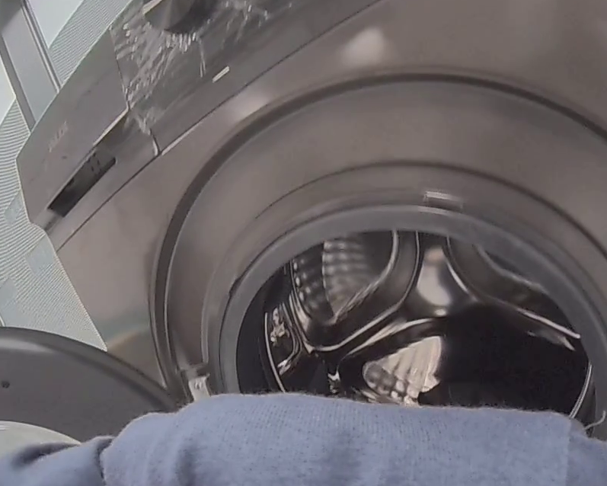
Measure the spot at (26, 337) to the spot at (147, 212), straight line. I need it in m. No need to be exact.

0.16 meters

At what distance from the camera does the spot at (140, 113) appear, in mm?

279 millimeters

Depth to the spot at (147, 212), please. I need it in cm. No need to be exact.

31 centimeters

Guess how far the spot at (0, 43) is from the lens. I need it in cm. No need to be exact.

127 centimeters

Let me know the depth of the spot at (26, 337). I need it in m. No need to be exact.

0.29 meters

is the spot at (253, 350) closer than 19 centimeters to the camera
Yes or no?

no

